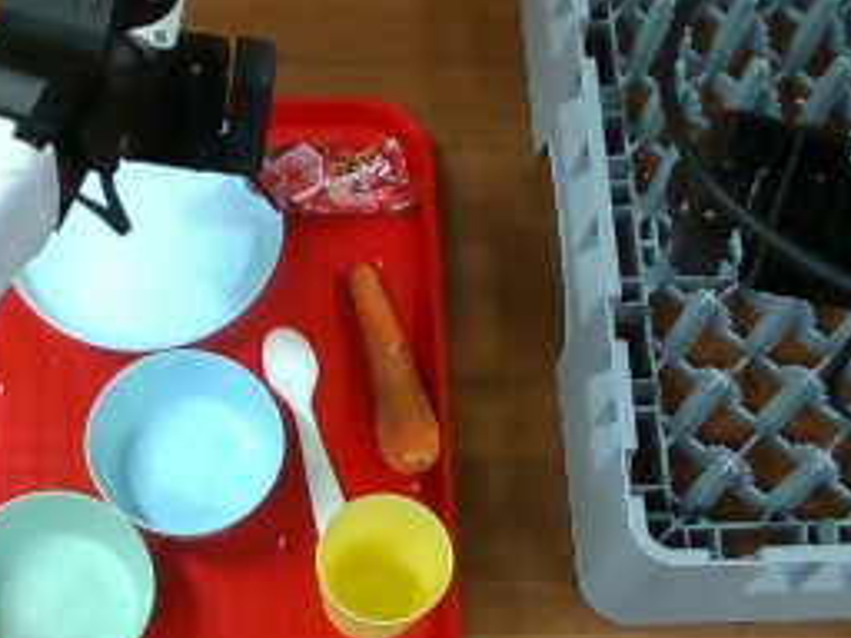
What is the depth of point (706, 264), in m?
0.640
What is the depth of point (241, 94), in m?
0.769
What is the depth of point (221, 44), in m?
0.744
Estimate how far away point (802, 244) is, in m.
0.615
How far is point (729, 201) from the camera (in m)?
0.625
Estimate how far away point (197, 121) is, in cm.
75.9
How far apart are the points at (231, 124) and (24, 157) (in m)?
0.231
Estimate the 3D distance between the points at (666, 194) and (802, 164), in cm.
9.3
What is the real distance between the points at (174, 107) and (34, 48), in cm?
17.0
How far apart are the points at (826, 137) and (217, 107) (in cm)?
29.1
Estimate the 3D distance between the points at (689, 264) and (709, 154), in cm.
4.5
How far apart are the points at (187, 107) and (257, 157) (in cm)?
4.5
